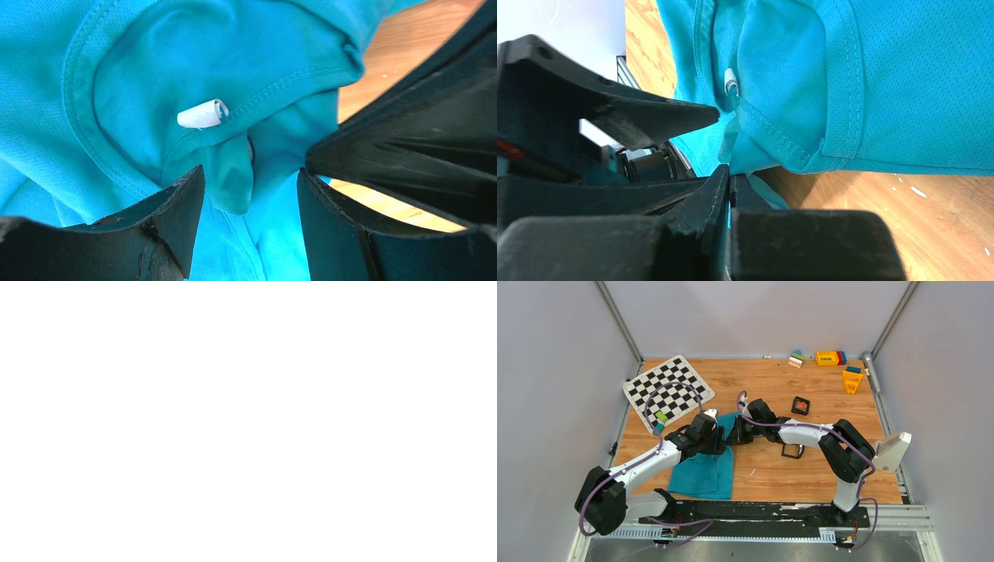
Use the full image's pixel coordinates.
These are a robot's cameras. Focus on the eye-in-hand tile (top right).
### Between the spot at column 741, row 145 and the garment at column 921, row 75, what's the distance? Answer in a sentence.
I get 80mm.

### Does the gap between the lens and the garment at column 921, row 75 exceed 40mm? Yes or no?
Yes.

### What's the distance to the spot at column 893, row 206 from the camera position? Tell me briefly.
Close to 161mm.

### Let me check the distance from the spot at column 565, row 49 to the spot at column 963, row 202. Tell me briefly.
Around 636mm.

